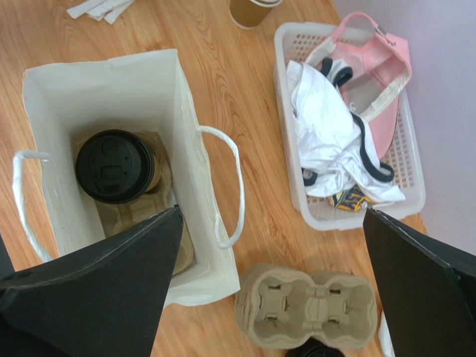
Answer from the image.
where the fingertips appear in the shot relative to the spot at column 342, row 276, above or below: Above
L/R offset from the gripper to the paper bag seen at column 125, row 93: Left 0.150m
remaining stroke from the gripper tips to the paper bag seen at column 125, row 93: 0.188m
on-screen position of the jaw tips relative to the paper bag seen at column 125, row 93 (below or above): Below
